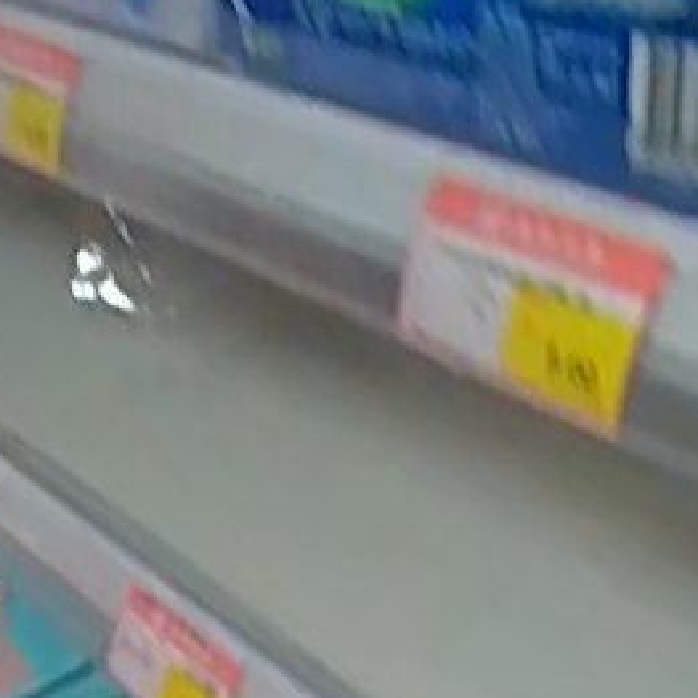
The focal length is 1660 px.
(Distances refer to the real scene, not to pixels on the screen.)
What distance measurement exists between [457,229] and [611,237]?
4.0cm

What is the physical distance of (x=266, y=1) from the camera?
0.43 meters

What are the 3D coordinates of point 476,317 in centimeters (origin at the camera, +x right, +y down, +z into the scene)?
(2.8, -0.7, 36.9)

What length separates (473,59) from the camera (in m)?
0.37

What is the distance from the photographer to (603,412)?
1.126 ft

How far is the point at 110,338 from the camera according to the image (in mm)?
763

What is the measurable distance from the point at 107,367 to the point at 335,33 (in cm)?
37.8

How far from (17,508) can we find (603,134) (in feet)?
1.41

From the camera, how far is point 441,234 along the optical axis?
37.9cm

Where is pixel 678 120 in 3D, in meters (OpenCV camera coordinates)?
(0.063, -0.043, 0.329)

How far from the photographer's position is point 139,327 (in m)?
0.76

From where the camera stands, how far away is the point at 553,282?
356 millimetres

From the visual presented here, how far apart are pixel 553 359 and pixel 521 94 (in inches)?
2.26

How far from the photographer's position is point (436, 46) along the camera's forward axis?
38.0cm

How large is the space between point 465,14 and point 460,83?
0.01 metres

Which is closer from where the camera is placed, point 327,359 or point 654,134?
point 654,134

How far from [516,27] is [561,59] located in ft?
0.04

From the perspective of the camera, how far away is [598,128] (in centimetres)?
34.7

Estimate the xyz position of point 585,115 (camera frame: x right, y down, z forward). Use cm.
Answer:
(4.8, -4.7, 35.0)
